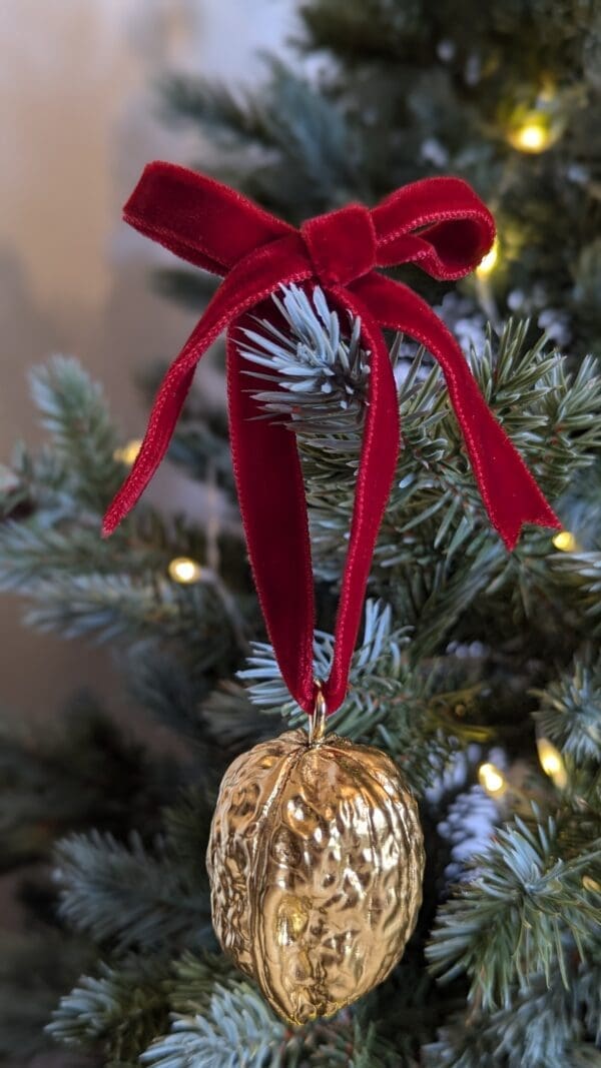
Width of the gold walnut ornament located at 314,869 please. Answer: I'd say 3.2 centimetres.
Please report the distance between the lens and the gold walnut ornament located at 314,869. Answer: About 16.5 centimetres from the camera.
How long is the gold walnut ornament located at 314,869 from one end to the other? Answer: I'd say 4.8 centimetres.
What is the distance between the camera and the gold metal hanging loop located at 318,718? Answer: Maybe 17.9 centimetres.
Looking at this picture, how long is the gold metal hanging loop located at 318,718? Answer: Probably 1.0 centimetres.
